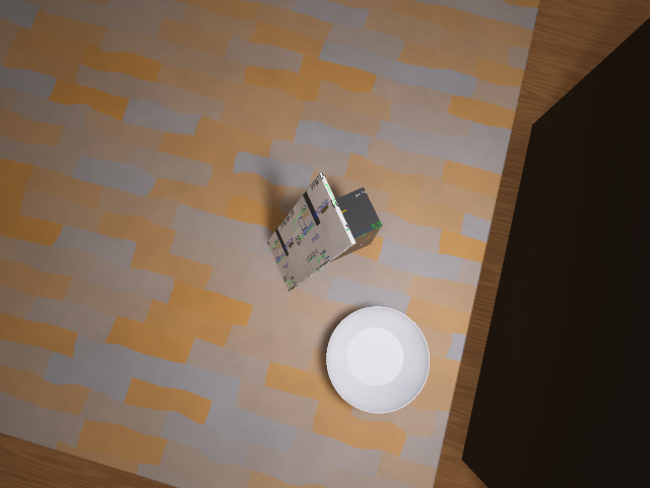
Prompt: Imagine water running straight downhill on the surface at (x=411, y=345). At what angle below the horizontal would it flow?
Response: 43 degrees

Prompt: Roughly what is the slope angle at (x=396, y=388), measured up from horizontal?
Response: 42 degrees

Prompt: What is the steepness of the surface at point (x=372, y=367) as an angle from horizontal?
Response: 0 degrees

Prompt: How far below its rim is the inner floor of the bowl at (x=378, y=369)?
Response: 0.031 m

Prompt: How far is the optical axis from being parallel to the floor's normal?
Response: 10 degrees

